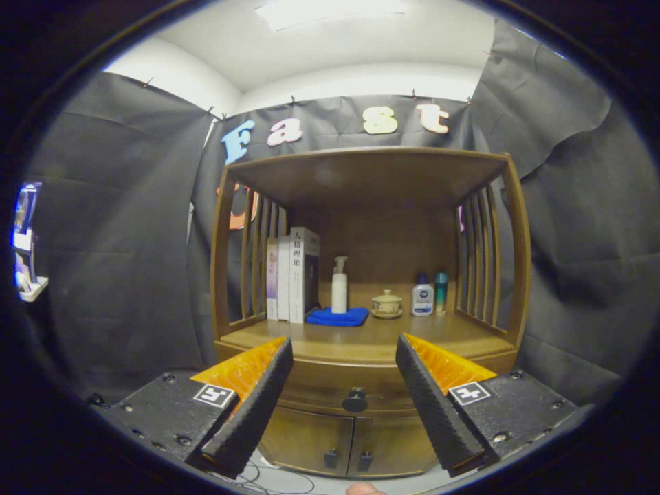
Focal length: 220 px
Operator: The blue cloth at (x=337, y=316) and the small white bottle at (x=423, y=295): distance?
(1) 5.6 inches
(2) 9.8 inches
Robot: (2)
Operator: Work out how far the saucer at (x=387, y=316) is from pixel (x=388, y=369).
(1) 11.1 inches
(2) 6.3 inches
Robot: (1)
Operator: Say which is nearer to the lens: the brown wooden cabinet at (x=366, y=274) or the blue cloth at (x=337, y=316).
(1) the brown wooden cabinet
(2) the blue cloth
Robot: (2)
Operator: Judge whether the saucer at (x=387, y=316) lies more than 50 inches away from the camera.
(1) No
(2) Yes
Robot: (1)
Operator: What distance is pixel (x=300, y=96) from the camera at?
(1) 28.4 inches
(2) 50.5 inches
(3) 89.8 inches
Robot: (2)
Operator: Are the camera and the white pump bottle at (x=339, y=284) separated by more than 45 inches?
(1) No
(2) Yes
Robot: (1)
Operator: Camera-to-small white bottle at (x=423, y=295) range?
(1) 35.1 inches
(2) 22.2 inches
(3) 88.2 inches
(4) 55.6 inches
Robot: (2)
Operator: If you measured from the camera, would pixel (x=194, y=258) or pixel (x=480, y=197) be closer?
(1) pixel (x=480, y=197)
(2) pixel (x=194, y=258)
Robot: (1)
